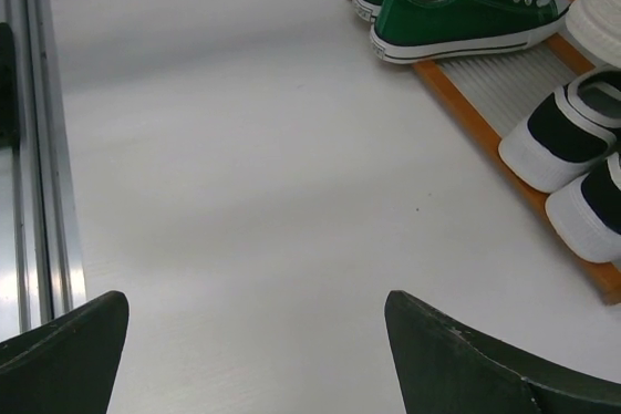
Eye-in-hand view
[INFO] the black canvas shoe at <585, 208> left-right relation to gripper: Right
[INFO] the black canvas shoe at <585, 208> along-axis offset from the fingertips: 174 millimeters
